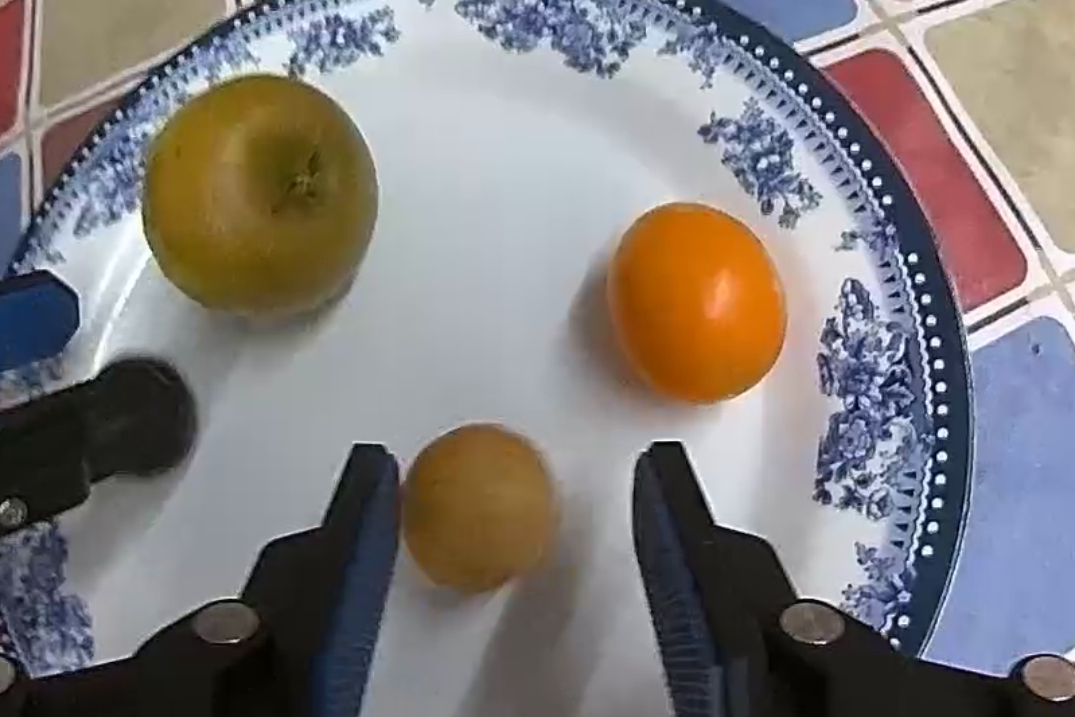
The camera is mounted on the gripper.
If the round brown fruit at (260,176) slid sideways at a constant speed, which way, left or right, would get it out of the photo later?
Answer:
right
In this photo, which edge of the round brown fruit at (260,176) faces toward the small orange at (693,285): left or right?
Answer:
right
